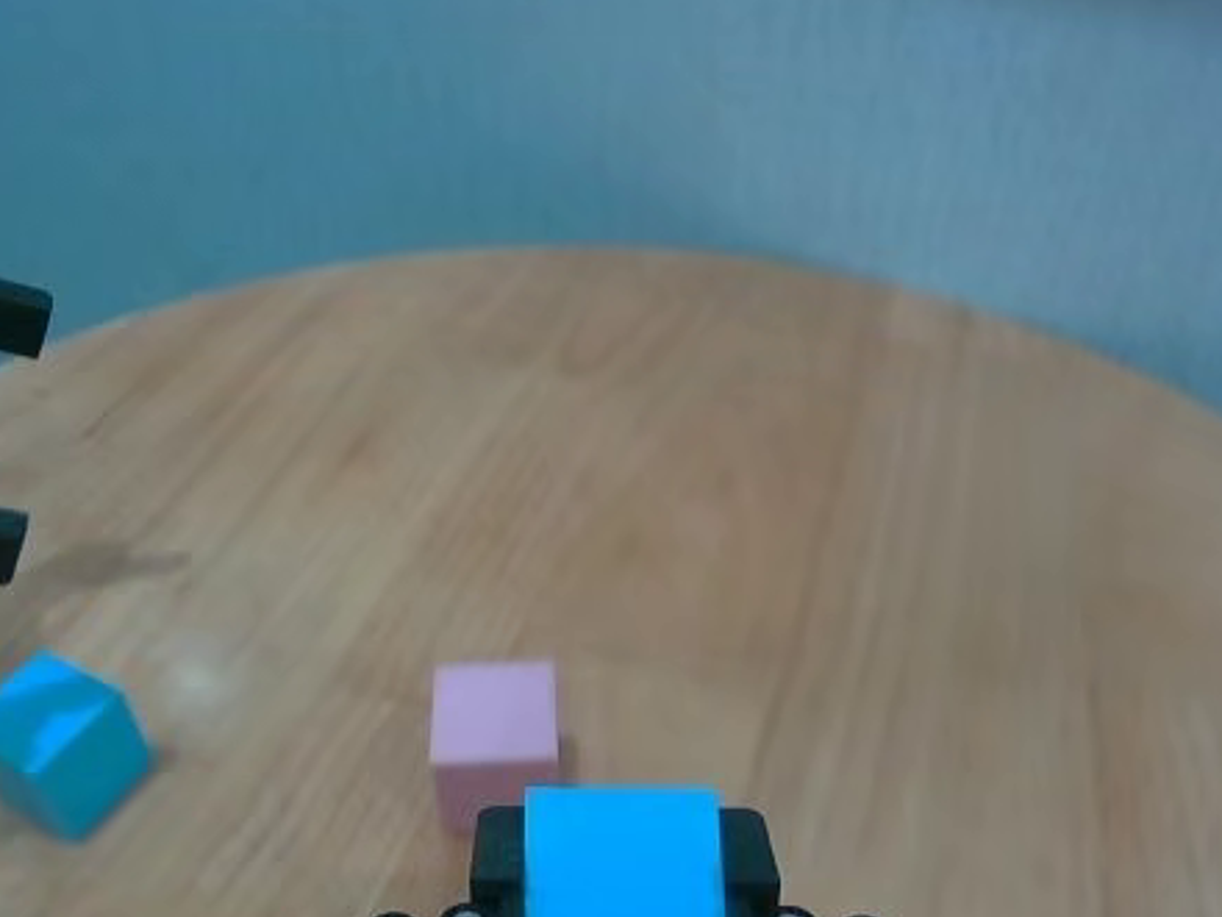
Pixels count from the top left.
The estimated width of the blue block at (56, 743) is 41 millimetres.
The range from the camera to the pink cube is 263 millimetres.
